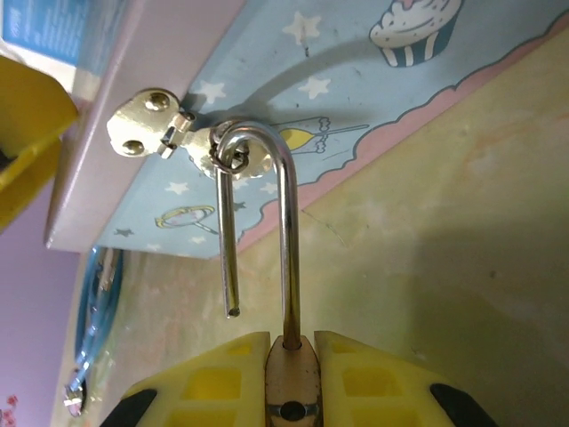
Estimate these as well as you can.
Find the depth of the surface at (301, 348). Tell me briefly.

Somewhere near 3.3 inches.

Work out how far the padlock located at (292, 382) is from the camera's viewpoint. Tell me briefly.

It's about 2.9 inches away.

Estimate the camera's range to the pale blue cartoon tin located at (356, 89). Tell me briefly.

3.2 inches.

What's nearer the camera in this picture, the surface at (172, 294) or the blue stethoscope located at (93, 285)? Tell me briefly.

The surface at (172, 294) is the nearer one.

